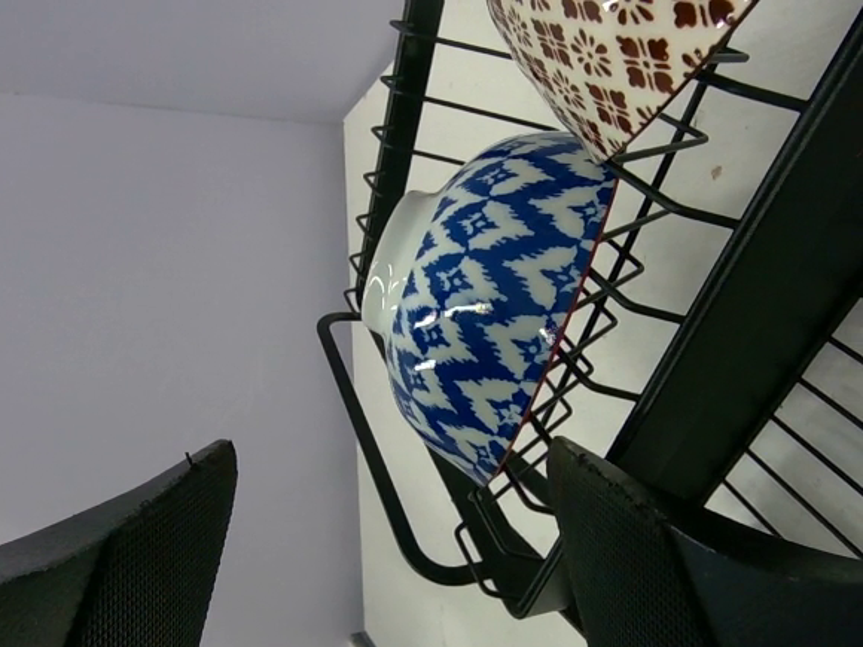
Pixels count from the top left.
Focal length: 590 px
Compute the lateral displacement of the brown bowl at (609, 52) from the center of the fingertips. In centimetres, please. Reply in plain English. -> With respect to the gripper tips, the lateral displacement of the brown bowl at (609, 52) is 4 cm right.
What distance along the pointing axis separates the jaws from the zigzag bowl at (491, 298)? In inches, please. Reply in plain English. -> Ignoring sideways offset, the zigzag bowl at (491, 298) is ahead of the fingertips along the gripper's pointing direction by 1 in.
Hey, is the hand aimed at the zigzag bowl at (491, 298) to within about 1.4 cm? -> nope
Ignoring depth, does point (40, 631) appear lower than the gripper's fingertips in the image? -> Yep.
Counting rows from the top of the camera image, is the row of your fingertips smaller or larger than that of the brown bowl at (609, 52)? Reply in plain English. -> The row number is larger for the fingertips.
